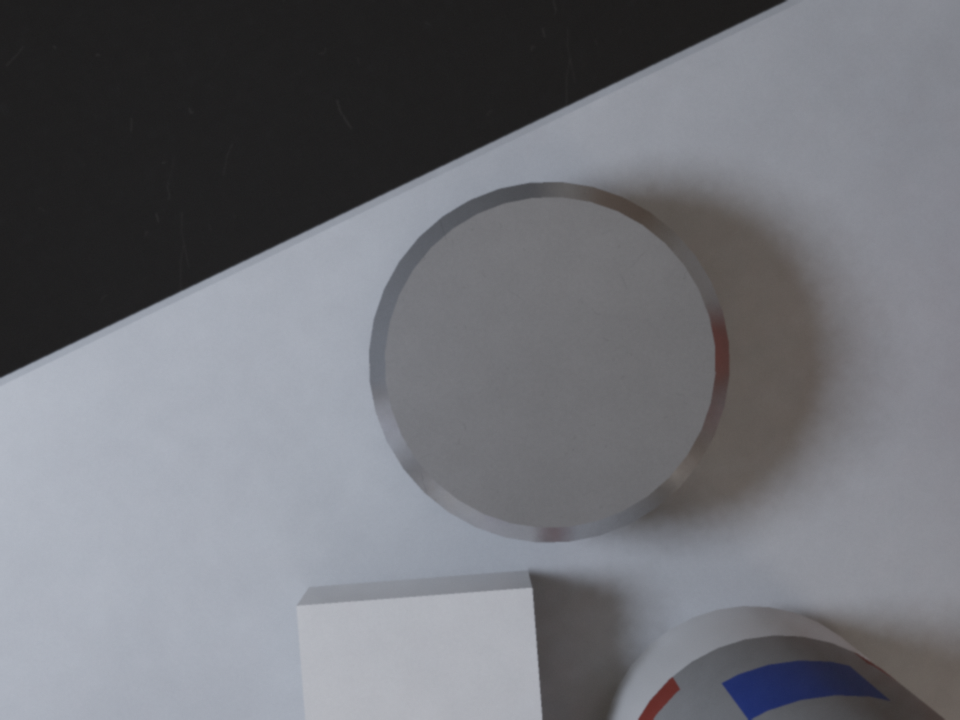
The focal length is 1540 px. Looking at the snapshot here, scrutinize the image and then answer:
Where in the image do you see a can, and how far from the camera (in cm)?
(549, 362), 35.8 cm

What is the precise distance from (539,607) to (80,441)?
0.125 m

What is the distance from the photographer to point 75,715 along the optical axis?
0.394m

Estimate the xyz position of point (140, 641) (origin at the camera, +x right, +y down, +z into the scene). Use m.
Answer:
(-0.087, 0.072, 0.394)

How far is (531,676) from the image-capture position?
0.366 metres

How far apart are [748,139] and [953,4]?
63 millimetres

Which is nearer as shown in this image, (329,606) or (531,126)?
(329,606)

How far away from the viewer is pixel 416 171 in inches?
51.70

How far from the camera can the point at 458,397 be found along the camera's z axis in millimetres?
358

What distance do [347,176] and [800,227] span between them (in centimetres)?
94.8

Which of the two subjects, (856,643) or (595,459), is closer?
(595,459)

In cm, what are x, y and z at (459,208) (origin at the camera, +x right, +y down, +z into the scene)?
(-0.5, -3.6, 36.1)

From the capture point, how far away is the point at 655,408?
0.358 meters

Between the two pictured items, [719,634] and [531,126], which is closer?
[719,634]

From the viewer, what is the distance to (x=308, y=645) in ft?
1.199

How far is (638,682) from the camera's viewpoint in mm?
376

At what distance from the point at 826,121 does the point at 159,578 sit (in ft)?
0.677

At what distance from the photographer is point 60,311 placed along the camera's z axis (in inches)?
51.69
